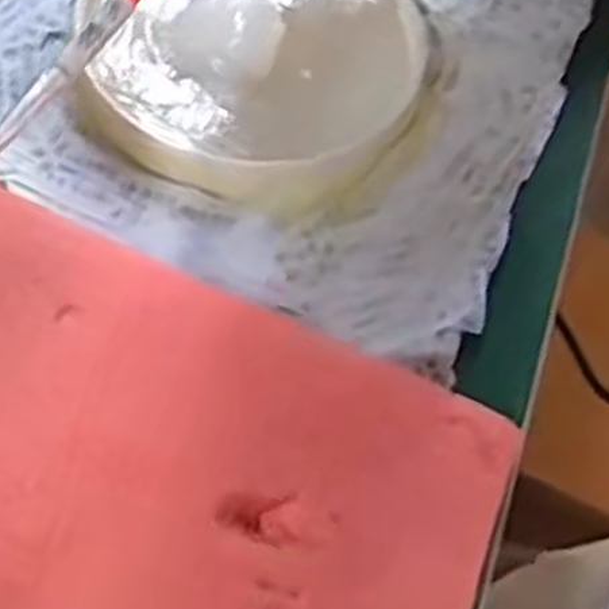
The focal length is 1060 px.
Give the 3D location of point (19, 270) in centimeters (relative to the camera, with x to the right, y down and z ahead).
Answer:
(-8.3, -1.0, 30.4)

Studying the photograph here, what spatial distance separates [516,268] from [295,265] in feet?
0.24

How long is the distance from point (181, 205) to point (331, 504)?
10.6 cm

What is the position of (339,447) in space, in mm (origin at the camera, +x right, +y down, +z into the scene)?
(9, 39, 295)

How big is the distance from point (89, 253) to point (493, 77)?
165 millimetres

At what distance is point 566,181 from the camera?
0.37 meters

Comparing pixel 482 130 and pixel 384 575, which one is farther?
pixel 482 130

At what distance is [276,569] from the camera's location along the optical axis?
27.6 cm

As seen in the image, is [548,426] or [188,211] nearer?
[188,211]

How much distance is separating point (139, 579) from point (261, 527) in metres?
0.03

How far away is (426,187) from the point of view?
35.2 cm

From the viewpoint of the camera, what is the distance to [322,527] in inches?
11.18

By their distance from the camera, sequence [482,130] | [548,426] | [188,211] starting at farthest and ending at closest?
[548,426] → [482,130] → [188,211]

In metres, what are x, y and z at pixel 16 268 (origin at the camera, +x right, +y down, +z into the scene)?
(-0.084, -0.010, 0.304)

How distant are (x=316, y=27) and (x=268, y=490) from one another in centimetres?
17.1

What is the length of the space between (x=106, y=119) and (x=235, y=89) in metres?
0.04

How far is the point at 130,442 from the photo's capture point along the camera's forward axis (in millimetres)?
284

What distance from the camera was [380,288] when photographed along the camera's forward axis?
33.1cm

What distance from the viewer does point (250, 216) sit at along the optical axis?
1.106 feet

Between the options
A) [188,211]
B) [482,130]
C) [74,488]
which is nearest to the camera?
[74,488]

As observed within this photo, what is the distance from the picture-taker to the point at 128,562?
269mm

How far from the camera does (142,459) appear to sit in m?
0.28

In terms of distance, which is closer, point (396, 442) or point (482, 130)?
point (396, 442)
